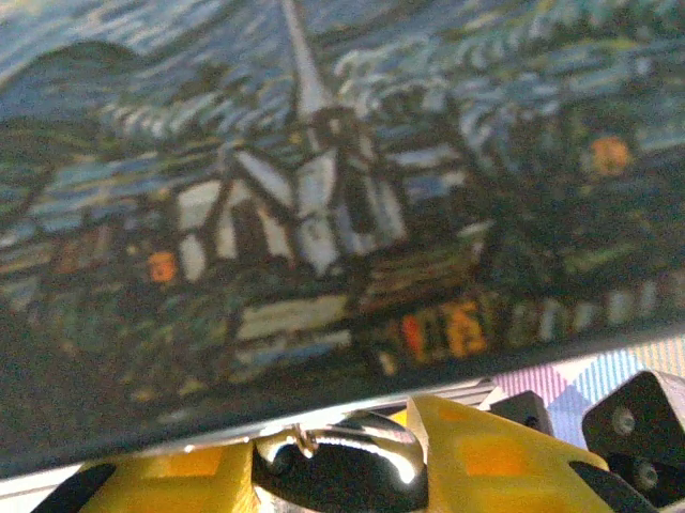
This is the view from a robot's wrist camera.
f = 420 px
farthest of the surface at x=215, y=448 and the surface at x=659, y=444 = The surface at x=659, y=444.
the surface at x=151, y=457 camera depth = 0.064 meters.
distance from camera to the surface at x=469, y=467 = 0.069 meters.
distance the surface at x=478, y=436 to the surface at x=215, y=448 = 0.044 meters.
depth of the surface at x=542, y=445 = 0.067 meters.
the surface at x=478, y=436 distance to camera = 0.071 meters.
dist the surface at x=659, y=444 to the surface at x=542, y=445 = 0.102 meters.
